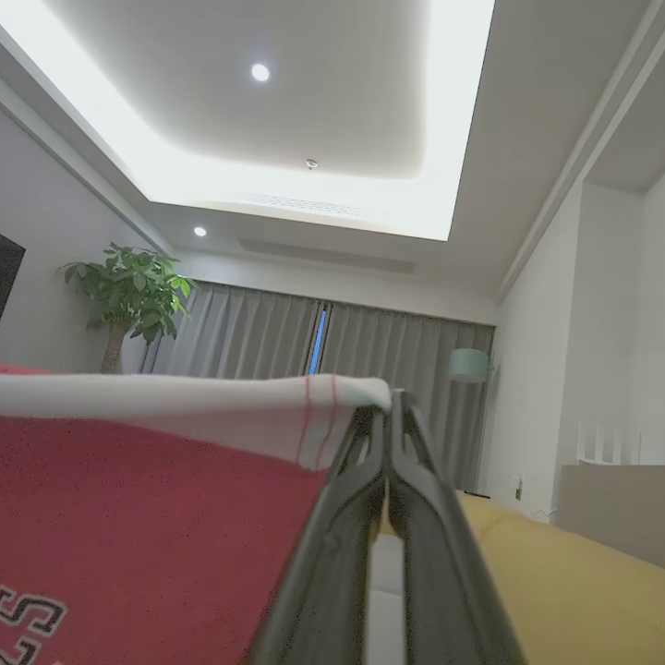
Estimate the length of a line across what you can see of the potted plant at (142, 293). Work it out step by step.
Physical size ≈ 70.0 cm
Edge pixels: (88, 320), (180, 276)
Apparent size = √((180 - 88)² + (320 - 276)²) = 102 px
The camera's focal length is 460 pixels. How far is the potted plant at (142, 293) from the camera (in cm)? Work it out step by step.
Distance from the camera = focal length · physical size / apparent size = 460 · 70.0 / 102 = 315.7 cm
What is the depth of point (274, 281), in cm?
397.4
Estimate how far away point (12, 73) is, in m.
2.20
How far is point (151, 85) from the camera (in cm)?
228.3
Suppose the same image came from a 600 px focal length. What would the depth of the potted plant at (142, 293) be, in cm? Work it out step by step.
Distance from the camera = focal length · physical size / apparent size = 600 · 70.0 / 102 = 411.8 cm
